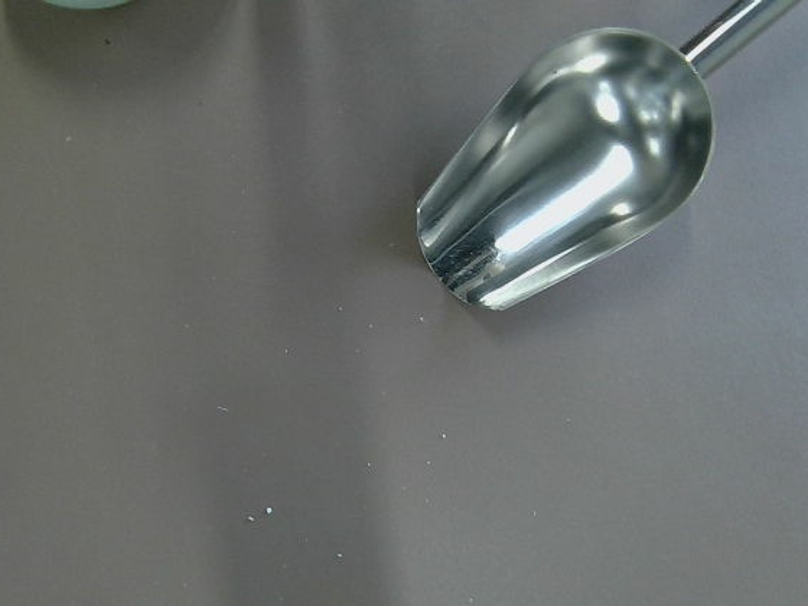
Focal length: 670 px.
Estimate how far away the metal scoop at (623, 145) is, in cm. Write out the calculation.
Physical size ≈ 9.5 cm
Opposite edges: (538, 60), (681, 203)
Size in pixels = sqrt((681 - 538)^2 + (203 - 60)^2) = 202 px
Distance = focal length * physical size / size in pixels = 670 * 9.5 / 202 = 31.5 cm
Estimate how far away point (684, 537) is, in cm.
34.1
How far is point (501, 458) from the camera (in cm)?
34.9
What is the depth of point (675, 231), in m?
0.344
